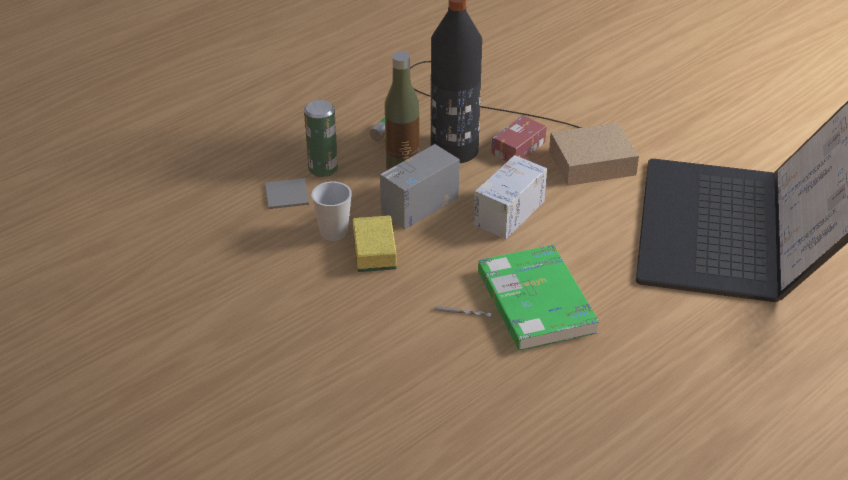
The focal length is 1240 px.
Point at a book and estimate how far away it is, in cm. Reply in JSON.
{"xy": [537, 297], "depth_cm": 191.9}
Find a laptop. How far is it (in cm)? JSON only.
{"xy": [746, 220], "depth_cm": 208.1}
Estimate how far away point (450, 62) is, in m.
2.088
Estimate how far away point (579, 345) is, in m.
1.874
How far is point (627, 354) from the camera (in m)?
1.860
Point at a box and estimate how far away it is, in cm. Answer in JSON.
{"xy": [419, 186], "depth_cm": 205.2}
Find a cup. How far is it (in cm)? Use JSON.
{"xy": [332, 209], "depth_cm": 200.6}
